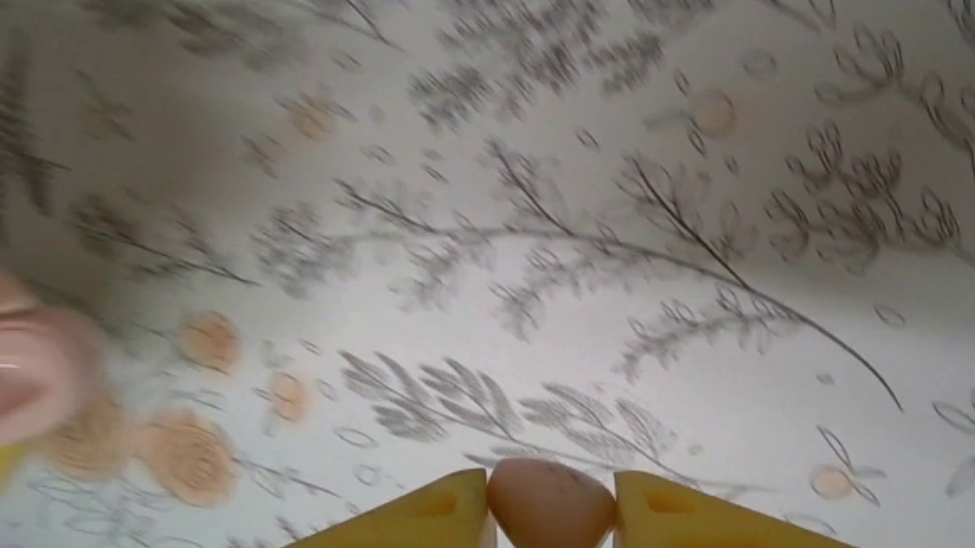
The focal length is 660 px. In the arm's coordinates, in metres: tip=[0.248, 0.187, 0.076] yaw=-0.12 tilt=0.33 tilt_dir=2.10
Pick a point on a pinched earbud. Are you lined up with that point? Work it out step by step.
Pinched earbud: pixel (549, 505)
Going straight down, the gripper lands at: (552, 503)
Error right in the image ~ 0.001 m
Error up in the image ~ 0.006 m
Image right, in the arm's axes = (cos(yaw), sin(yaw)) = (cos(-0.12), sin(-0.12)) = (0.993, -0.120)
Image up, in the arm's axes = (-sin(yaw), cos(yaw)) = (0.120, 0.993)
Move = error right * image right + error up * image up = 0.001 * (0.993, -0.120) + 0.006 * (0.120, 0.993) = (0.002, 0.006) m
Goal = tip + move = (0.248, 0.187) + (0.002, 0.006) = (0.250, 0.193) m
Length of the move = sqrt(0.002**2 + 0.006**2) = 0.006 m
Lined up (within 0.02 m)? 0.006 < 0.02, so yes
